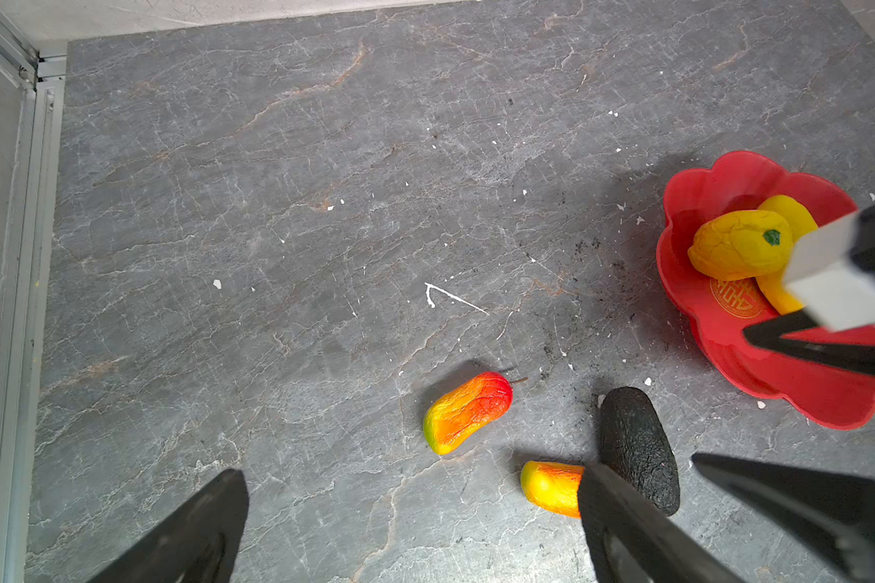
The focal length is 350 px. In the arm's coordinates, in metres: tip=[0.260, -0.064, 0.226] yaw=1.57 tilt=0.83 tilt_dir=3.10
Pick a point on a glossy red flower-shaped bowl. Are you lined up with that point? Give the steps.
Glossy red flower-shaped bowl: pixel (797, 382)
Spot straight below the gripper: (398, 455)
Offset right in the image ≈ 0.366 m
Offset up in the image ≈ 0.054 m
Image right, in the arm's axes = (cos(yaw), sin(yaw)) = (cos(1.57), sin(1.57)) = (0.001, 1.000)
Image up, in the arm's axes = (-sin(yaw), cos(yaw)) = (-1.000, 0.001)
Move = offset right × image right + offset up × image up = 0.366 × (0.001, 1.000) + 0.054 × (-1.000, 0.001) = (-0.054, 0.366) m
Target = tip + move = (0.260, -0.064) + (-0.054, 0.366) = (0.206, 0.302) m
Length of the move = √((-0.054)² + 0.366²) = 0.370 m
Lined up (within 0.02 m)? 0.370 ≥ 0.02, so no
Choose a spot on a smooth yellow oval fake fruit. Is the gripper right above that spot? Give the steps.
Smooth yellow oval fake fruit: pixel (742, 245)
Spot straight below the gripper: (398, 455)
Offset right in the image ≈ 0.312 m
Offset up in the image ≈ 0.164 m
Image right, in the arm's axes = (cos(yaw), sin(yaw)) = (cos(1.57), sin(1.57)) = (0.001, 1.000)
Image up, in the arm's axes = (-sin(yaw), cos(yaw)) = (-1.000, 0.001)
Move = offset right × image right + offset up × image up = 0.312 × (0.001, 1.000) + 0.164 × (-1.000, 0.001) = (-0.164, 0.312) m
Target = tip + move = (0.260, -0.064) + (-0.164, 0.312) = (0.096, 0.248) m
Length of the move = √((-0.164)² + 0.312²) = 0.352 m
Lined up (within 0.02 m)? 0.352 ≥ 0.02, so no
